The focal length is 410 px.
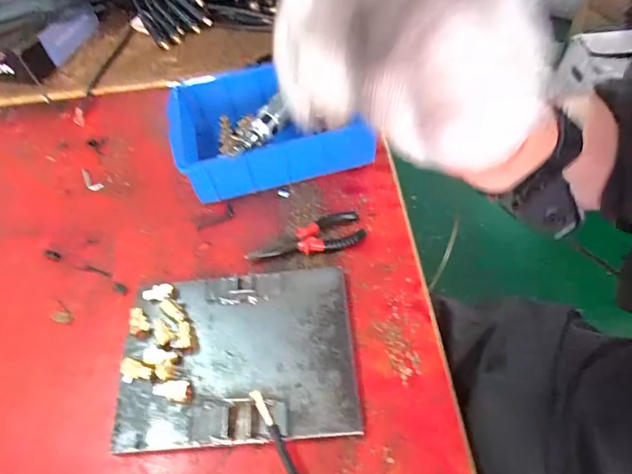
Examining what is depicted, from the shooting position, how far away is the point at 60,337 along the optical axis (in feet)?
1.641

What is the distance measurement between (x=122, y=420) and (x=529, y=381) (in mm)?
434

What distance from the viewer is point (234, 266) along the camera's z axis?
555 millimetres

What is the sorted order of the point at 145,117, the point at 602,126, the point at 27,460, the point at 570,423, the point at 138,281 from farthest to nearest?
1. the point at 145,117
2. the point at 138,281
3. the point at 27,460
4. the point at 570,423
5. the point at 602,126

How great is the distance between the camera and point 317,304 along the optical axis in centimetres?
48.5

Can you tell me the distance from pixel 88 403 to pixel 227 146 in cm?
40.0

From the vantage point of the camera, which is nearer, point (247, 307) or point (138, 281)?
point (247, 307)

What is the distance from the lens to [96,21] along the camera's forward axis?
920 millimetres

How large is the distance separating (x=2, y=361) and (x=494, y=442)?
0.548 m

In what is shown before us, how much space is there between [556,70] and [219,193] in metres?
1.597

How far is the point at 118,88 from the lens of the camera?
0.808 meters

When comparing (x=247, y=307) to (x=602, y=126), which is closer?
(x=602, y=126)

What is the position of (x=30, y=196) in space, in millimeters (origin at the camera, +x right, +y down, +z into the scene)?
(-444, -62, 642)

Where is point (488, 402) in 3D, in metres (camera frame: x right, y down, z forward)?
(0.183, 0.176, 0.437)

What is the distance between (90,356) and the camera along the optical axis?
0.483 metres

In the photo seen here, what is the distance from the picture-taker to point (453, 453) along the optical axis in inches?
15.80

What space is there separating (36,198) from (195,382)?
1.371 feet

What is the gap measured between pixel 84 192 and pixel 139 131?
153mm

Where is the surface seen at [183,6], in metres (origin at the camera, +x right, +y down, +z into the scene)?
(-0.283, -0.494, 0.884)

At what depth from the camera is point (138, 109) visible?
765 millimetres

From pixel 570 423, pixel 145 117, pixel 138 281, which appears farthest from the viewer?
pixel 145 117

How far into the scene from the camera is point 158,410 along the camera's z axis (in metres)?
0.430

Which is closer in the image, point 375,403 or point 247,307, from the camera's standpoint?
point 375,403
